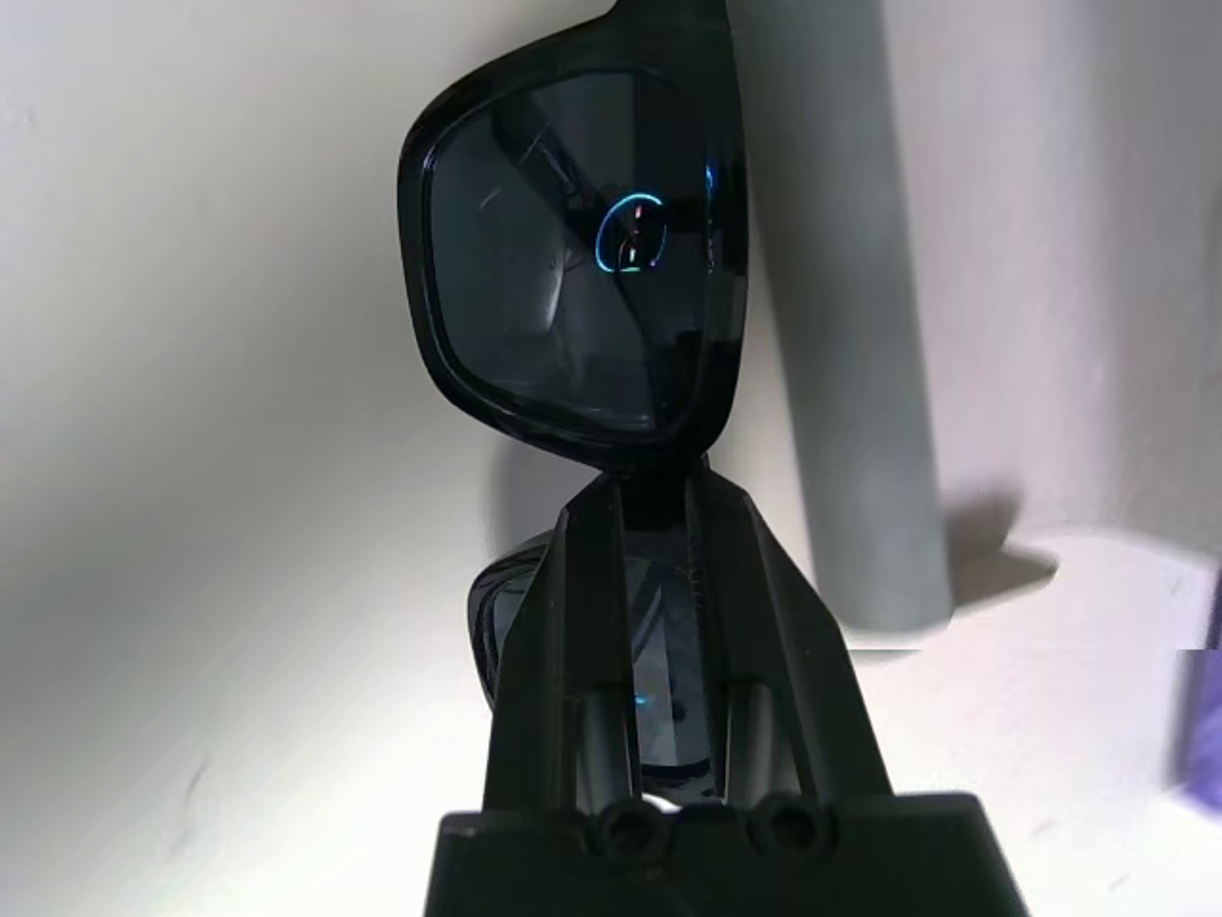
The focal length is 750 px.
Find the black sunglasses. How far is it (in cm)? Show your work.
Pixel: (575, 270)
Endpoints: (402, 245), (748, 235)
Size in the image = √((748 - 402)² + (245 - 235)²) = 346 px
Physical size ≈ 5.5 cm
Distance from the camera = focal length · physical size / size in the image = 750 · 5.5 / 346 = 11.9 cm
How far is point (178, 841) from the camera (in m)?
0.170
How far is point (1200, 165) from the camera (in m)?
0.158
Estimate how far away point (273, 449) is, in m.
0.161
